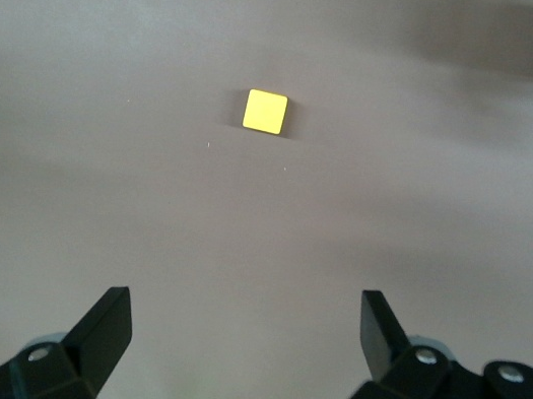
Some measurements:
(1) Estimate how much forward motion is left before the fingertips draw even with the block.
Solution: about 14.1 in
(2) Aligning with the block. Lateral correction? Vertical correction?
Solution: right: 0.0 in, then up: 3.3 in
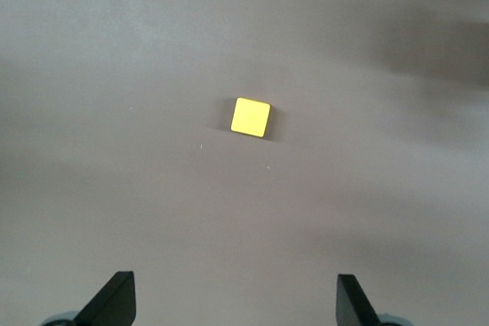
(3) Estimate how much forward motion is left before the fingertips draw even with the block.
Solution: about 14.1 in
